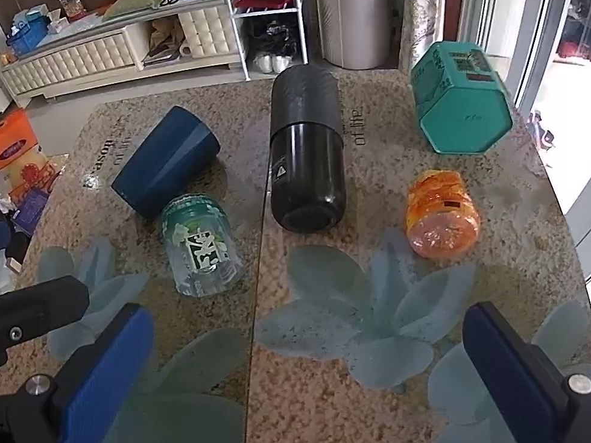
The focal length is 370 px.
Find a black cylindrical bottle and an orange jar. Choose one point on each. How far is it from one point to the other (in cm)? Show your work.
Black cylindrical bottle: pixel (308, 195), depth ≈ 31.7 cm
Orange jar: pixel (442, 222), depth ≈ 29.4 cm
Offset in the image plane ≈ 11.4 cm
Depth offset = 31.7 - 29.4 = 2.3 cm
Total distance = √(offset in the image plane² + depth offset²) = √(11.4² + 2.3²) = 11.6 cm
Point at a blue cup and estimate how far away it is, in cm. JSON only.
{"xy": [181, 144], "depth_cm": 37.7}
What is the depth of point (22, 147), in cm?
79.7
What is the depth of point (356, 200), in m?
0.382
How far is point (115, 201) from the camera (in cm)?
41.8
